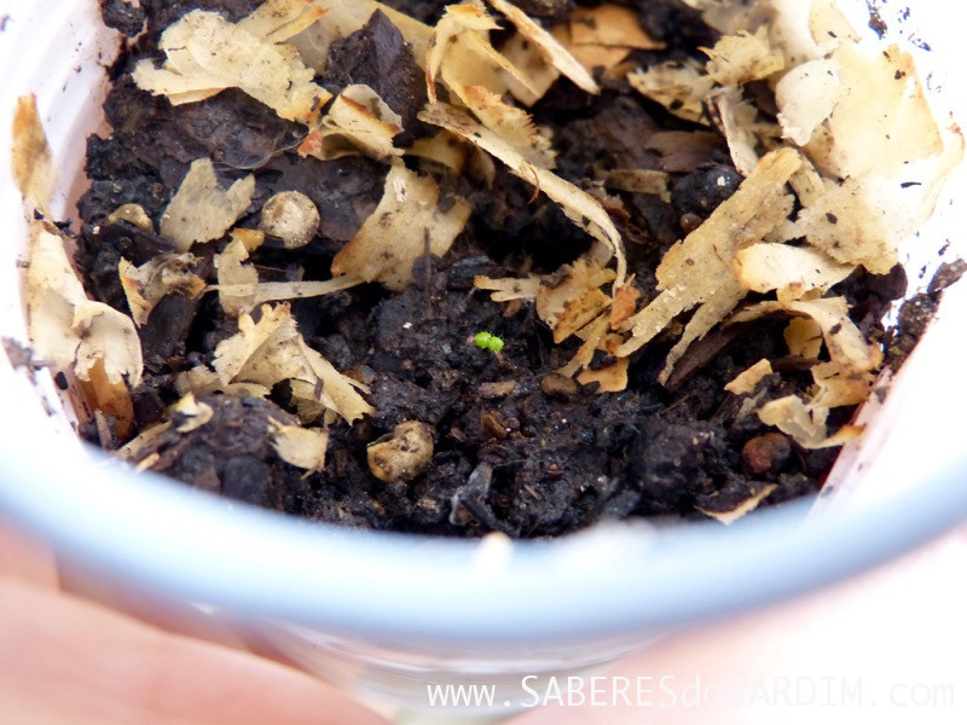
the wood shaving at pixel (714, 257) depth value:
0.09 metres
